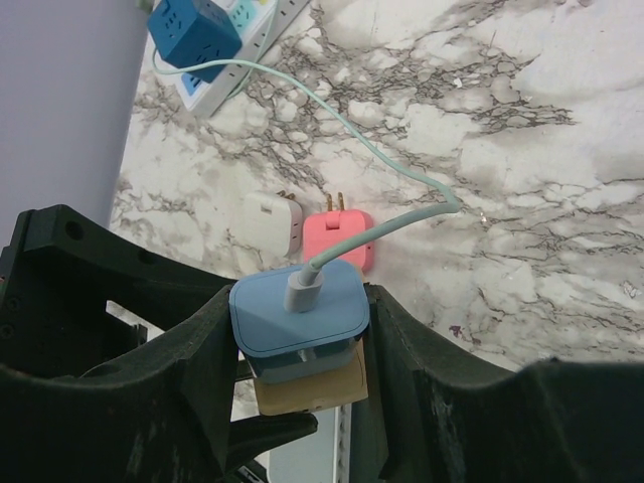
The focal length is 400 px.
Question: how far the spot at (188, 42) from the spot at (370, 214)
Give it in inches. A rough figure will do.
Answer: Roughly 9 inches.

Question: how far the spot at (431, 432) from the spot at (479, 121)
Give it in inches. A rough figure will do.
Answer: Roughly 12 inches.

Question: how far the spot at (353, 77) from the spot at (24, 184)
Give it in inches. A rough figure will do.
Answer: Roughly 19 inches.

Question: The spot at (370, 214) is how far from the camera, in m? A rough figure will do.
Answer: Roughly 0.35 metres.

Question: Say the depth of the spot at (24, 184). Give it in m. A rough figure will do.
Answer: Roughly 0.53 metres.

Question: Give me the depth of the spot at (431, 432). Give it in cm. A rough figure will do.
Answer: Roughly 6 centimetres.

